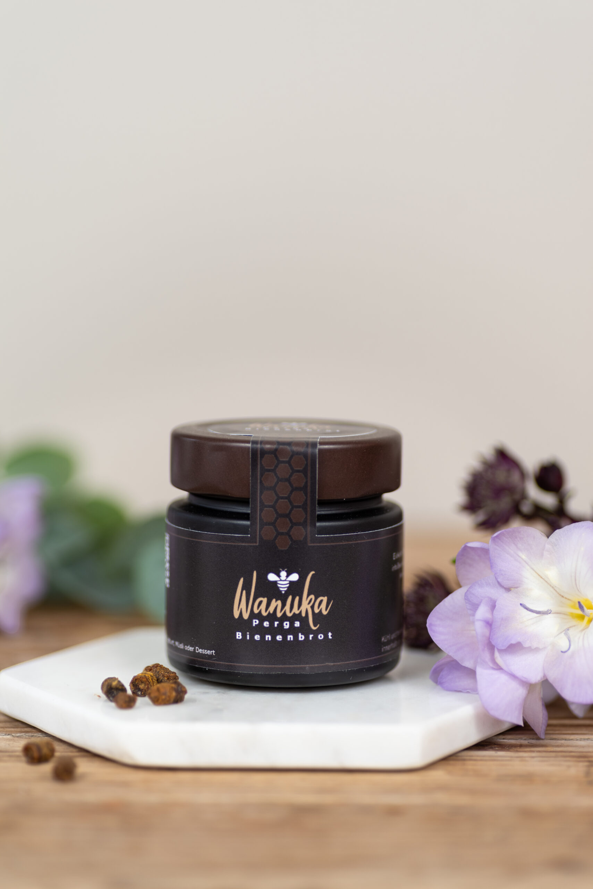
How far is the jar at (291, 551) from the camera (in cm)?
61.6
